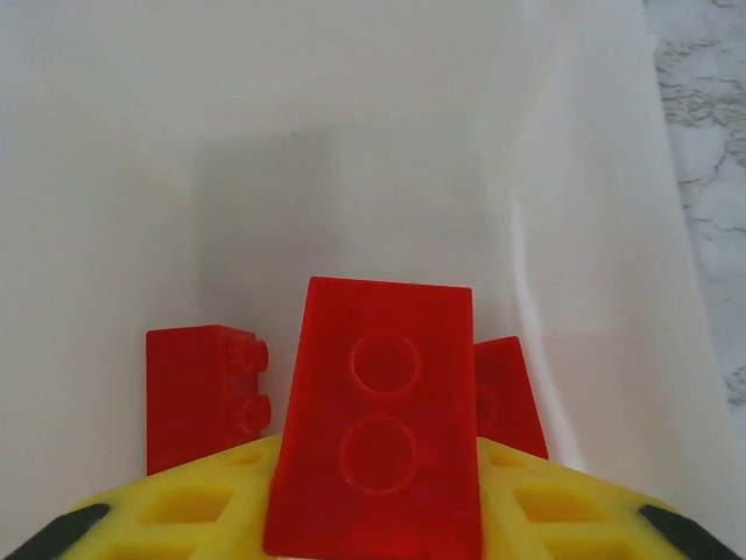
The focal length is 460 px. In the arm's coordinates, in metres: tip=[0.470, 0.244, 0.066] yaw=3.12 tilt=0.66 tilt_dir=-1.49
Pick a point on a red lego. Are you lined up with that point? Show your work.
Red lego: at (375, 421)
Spot straight below the gripper: (375, 461)
Gap right in the image ≈ 0.002 m
Gap up in the image ≈ 0.009 m
Image right, in the arm's axes = (cos(yaw), sin(yaw)) = (cos(3.12), sin(3.12)) = (-1.000, 0.022)
Image up, in the arm's axes = (-sin(yaw), cos(yaw)) = (-0.022, -1.000)
Move = gap right * image right + gap up * image up = 0.002 * (-1.000, 0.022) + 0.009 * (-0.022, -1.000) = (-0.002, -0.009) m
New position = tip + move = (0.470, 0.244) + (-0.002, -0.009) = (0.468, 0.235) m
Distance to move = sqrt((-0.002)^2 + (-0.009)^2) = 0.009 m
Lined up (within 0.02 m)? 0.009 < 0.02, so yes
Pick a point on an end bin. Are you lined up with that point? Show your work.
End bin: at (351, 140)
Spot straight below the gripper: (375, 461)
Gap right in the image ≈ -0.012 m
Gap up in the image ≈ 0.096 m
Image right, in the arm's axes = (cos(yaw), sin(yaw)) = (cos(3.12), sin(3.12)) = (-1.000, 0.022)
Image up, in the arm's axes = (-sin(yaw), cos(yaw)) = (-0.022, -1.000)
Move = gap right * image right + gap up * image up = -0.012 * (-1.000, 0.022) + 0.096 * (-0.022, -1.000) = (0.010, -0.096) m
New position = tip + move = (0.470, 0.244) + (0.010, -0.096) = (0.480, 0.148) m
Distance to move = sqrt(0.010^2 + (-0.096)^2) = 0.097 m
Lined up (within 0.02 m)? 0.097 >= 0.02, so no
